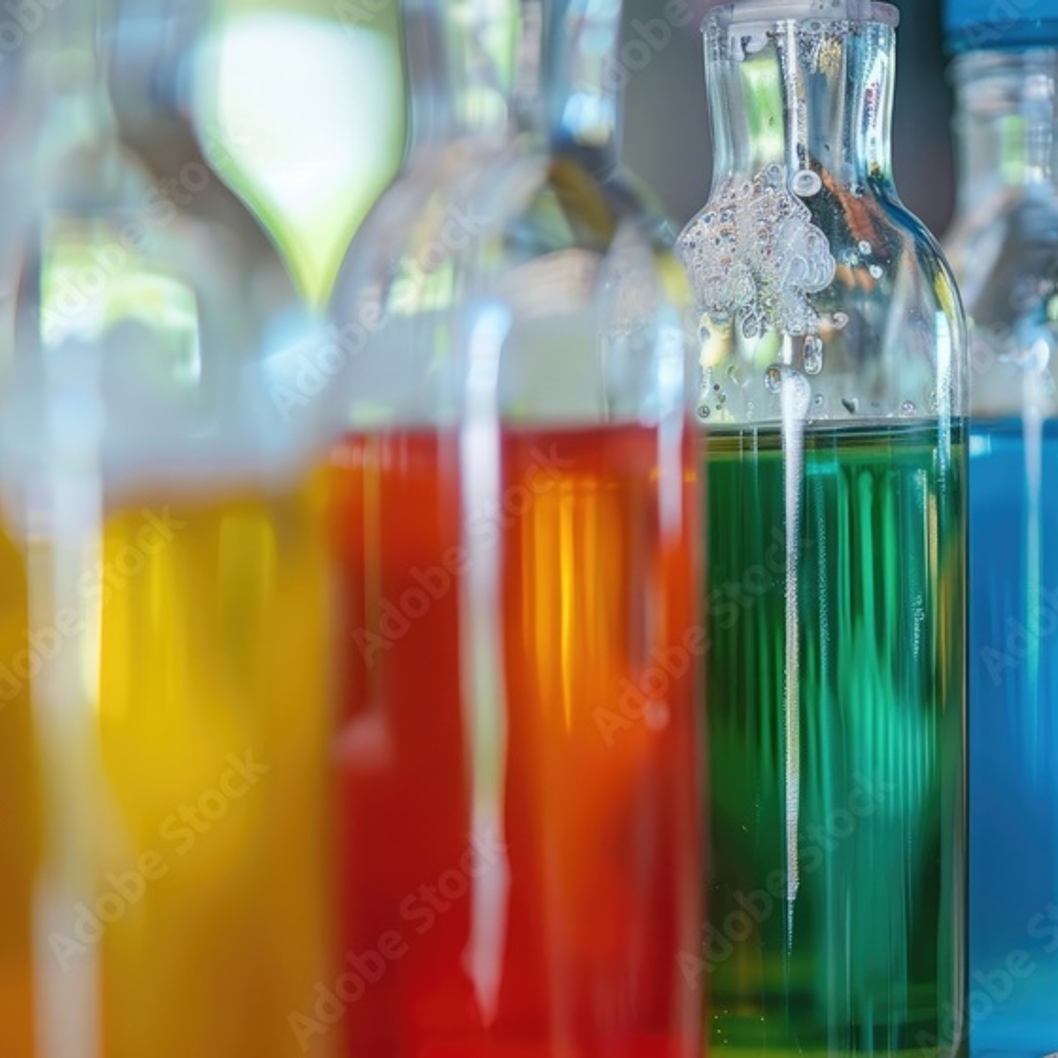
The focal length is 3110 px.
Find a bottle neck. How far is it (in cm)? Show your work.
Position in the image: (802, 101)
Edge pixels: (707, 84), (888, 116)
Span in the image = √((888 - 707)² + (116 - 84)²) = 184 px
Physical span ≈ 3.4 cm
Distance from the camera = focal length × physical span / span in the image = 3110 × 3.4 / 184 = 57.5 cm
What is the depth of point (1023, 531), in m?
0.643
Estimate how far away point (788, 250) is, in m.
0.573
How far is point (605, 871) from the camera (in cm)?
55.8
